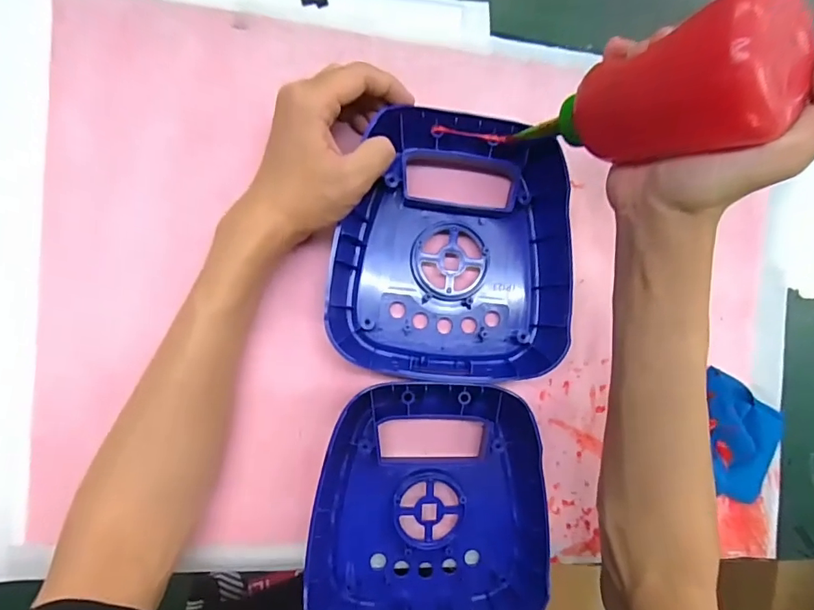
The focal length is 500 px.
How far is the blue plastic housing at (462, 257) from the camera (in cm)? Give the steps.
Endpoints: (448, 110), (448, 380)
Real size ~ 18.9 cm
Apparent size = 380 - 110 = 270 px
Depth = focal length * real size / apparent size = 500 * 18.9 / 270 = 35.0 cm
